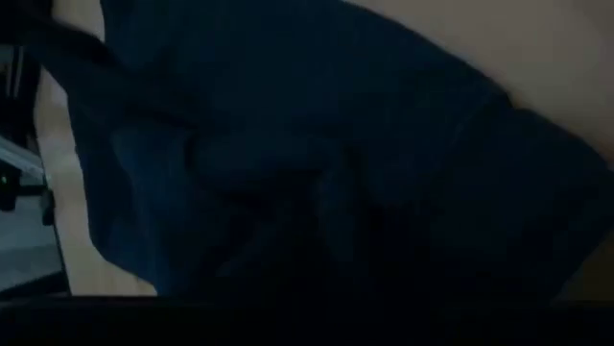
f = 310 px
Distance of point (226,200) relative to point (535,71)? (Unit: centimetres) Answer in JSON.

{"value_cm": 12.6}

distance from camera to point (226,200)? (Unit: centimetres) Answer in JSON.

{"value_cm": 14.9}

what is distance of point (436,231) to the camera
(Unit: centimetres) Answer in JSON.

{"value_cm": 9.5}

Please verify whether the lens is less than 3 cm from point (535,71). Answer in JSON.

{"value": false}

